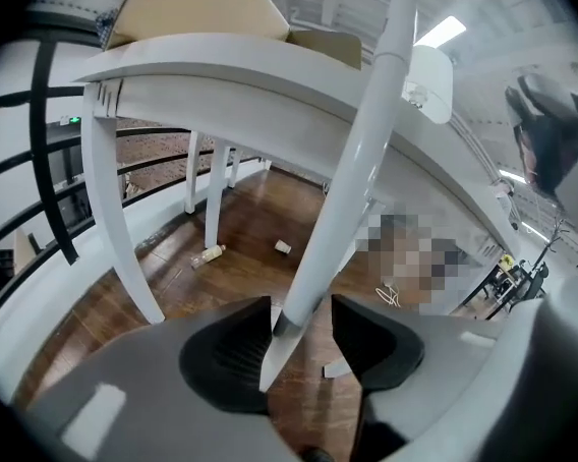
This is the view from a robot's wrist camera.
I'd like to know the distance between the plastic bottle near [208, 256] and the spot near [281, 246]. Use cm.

48.1 centimetres.

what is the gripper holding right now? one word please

pole

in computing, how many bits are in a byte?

eight bits

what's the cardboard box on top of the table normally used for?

it's used for storing or shipping things.

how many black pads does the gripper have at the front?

two pads

